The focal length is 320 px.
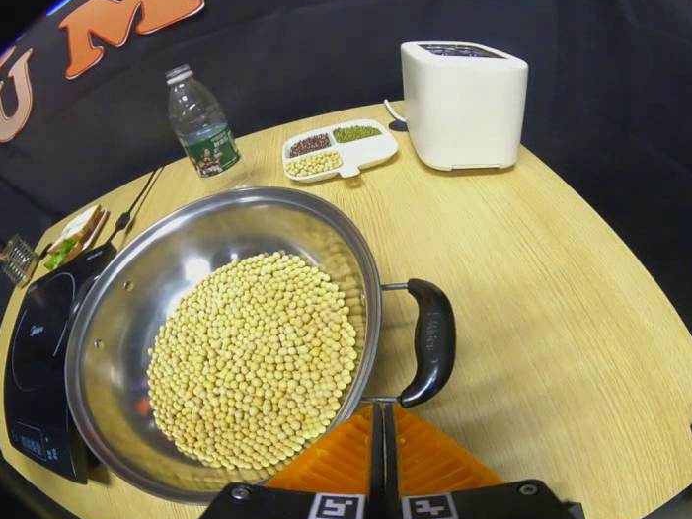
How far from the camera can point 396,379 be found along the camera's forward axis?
0.644ft

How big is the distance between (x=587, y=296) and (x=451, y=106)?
9.63 inches

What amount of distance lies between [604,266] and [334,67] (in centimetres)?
63.8

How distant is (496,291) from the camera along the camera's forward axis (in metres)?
0.228

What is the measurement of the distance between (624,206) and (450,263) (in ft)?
2.210

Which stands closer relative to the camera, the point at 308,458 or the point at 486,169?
the point at 308,458

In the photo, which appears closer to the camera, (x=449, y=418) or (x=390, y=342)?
(x=449, y=418)

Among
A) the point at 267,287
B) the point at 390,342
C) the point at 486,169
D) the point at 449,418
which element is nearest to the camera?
the point at 449,418

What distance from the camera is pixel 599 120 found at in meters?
0.479

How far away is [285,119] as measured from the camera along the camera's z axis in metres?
0.639

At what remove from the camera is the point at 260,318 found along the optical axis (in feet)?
0.793

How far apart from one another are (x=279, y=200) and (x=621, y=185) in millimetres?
767

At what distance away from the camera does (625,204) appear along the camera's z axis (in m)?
0.536

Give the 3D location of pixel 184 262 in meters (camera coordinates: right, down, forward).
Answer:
(-0.162, 0.002, 0.286)

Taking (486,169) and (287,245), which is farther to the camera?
(486,169)

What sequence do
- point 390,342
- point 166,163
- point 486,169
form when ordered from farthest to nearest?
point 166,163 → point 486,169 → point 390,342

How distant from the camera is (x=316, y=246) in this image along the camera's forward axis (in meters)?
0.260

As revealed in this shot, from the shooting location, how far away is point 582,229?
0.824ft

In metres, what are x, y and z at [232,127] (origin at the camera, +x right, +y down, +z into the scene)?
(-0.265, -0.340, 0.631)

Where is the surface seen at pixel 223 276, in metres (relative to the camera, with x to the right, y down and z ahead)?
(-0.115, 0.017, 0.279)

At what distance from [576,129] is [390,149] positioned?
542 mm

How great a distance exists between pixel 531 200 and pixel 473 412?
0.837 feet

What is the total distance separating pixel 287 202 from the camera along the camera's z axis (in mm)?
263
